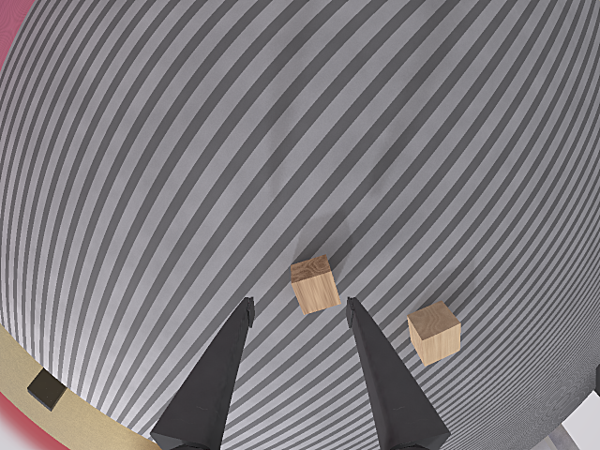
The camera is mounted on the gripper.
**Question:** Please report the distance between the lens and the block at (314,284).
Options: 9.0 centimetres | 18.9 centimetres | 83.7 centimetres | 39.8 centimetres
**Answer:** 18.9 centimetres

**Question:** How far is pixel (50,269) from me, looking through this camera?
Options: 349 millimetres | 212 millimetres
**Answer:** 212 millimetres

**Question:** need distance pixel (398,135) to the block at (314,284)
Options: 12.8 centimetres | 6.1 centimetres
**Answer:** 12.8 centimetres

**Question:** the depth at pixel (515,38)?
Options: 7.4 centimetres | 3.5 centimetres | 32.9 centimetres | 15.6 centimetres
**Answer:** 15.6 centimetres

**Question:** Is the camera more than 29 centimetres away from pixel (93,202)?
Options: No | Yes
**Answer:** No

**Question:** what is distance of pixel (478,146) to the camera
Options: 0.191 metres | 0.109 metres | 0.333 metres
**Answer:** 0.191 metres

